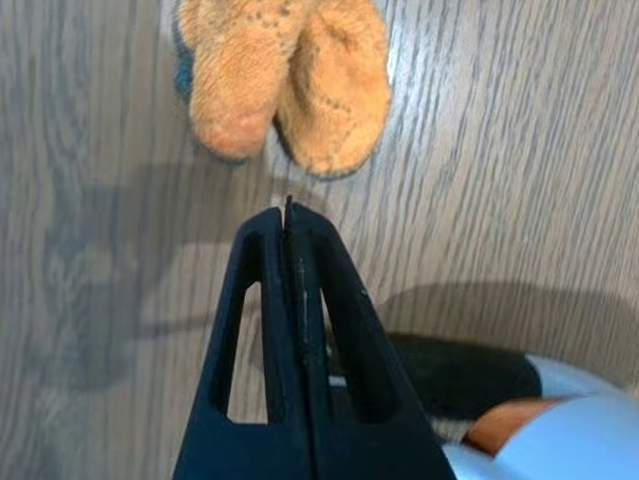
**Question:** In terms of distance from the camera, does point <610, 338> exceed point <593, 60>?
**Answer:** yes

**Question:** how far point <445, 371> from point <610, 338>
(Unit: inches)
**Answer:** around 4.2 in

**Question:** How far would I have to move to get from point <570, 368> to point <161, 271> in a straight line in inches?
**Answer:** around 7.9 in

**Question:** How far does the camera sit from point <161, 271> in inches?
**Answer:** around 11.3 in

**Question:** Range to point <570, 368> in inches?
**Answer:** around 12.2 in

**Question:** What's the distance from my viewpoint to point <389, 214> in inches?
**Answer:** around 11.8 in

**Question:** How far is point <552, 55> from me, looking through this camera in inches?
**Answer:** around 11.5 in

**Question:** In this picture, how far from the camera is point <445, 371> in inches?
**Answer:** around 11.5 in

